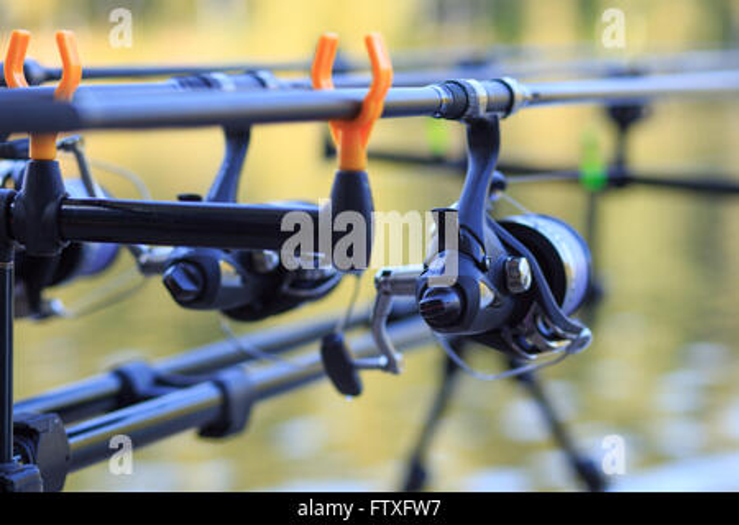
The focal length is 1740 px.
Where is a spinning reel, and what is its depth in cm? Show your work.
Position in the image: (485, 276)
Opposite edges: (337, 384), (564, 223)
Span in pixels = sqrt((564 - 337)**2 + (384 - 223)**2) = 278 px
Real span ~ 16.2 cm
Depth = focal length * real span / span in pixels = 1740 * 16.2 / 278 = 101.4 cm
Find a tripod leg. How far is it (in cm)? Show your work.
Position in the image: (431, 425)
Opposite edges: (409, 491), (460, 340)
Span in pixels = sqrt((460 - 409)**2 + (491 - 340)**2) = 159 px
Real span ~ 16.1 cm
Depth = focal length * real span / span in pixels = 1740 * 16.1 / 159 = 176.2 cm
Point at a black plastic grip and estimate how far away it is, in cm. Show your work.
Position in the image: (344, 225)
Opposite edges: (350, 271), (352, 171)
Span in pixels = sqrt((352 - 350)**2 + (271 - 171)**2) = 100 px
Real span ~ 5.3 cm
Depth = focal length * real span / span in pixels = 1740 * 5.3 / 100 = 92.2 cm
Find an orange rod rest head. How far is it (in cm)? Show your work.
Position in the image: (370, 107)
Opposite edges: (357, 169), (365, 36)
Span in pixels = sqrt((365 - 357)**2 + (169 - 36)**2) = 133 px
Real span ~ 6.8 cm
Depth = focal length * real span / span in pixels = 1740 * 6.8 / 133 = 89.0 cm
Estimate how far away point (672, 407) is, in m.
2.34
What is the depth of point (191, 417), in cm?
122.4
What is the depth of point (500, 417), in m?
2.30
